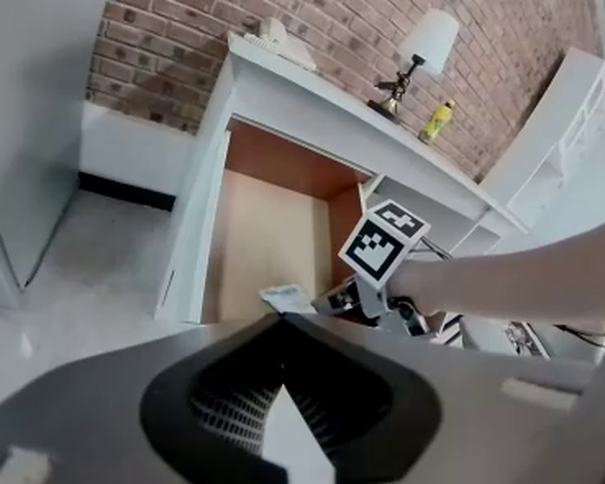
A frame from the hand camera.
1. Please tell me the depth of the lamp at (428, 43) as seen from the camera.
539 millimeters
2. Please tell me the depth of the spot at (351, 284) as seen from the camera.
321 millimeters
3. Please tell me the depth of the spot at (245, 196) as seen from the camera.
444 millimeters
